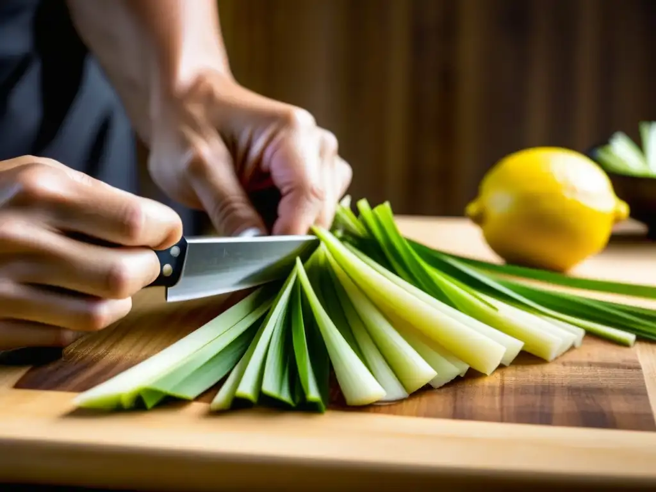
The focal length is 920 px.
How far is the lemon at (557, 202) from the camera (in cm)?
54.0
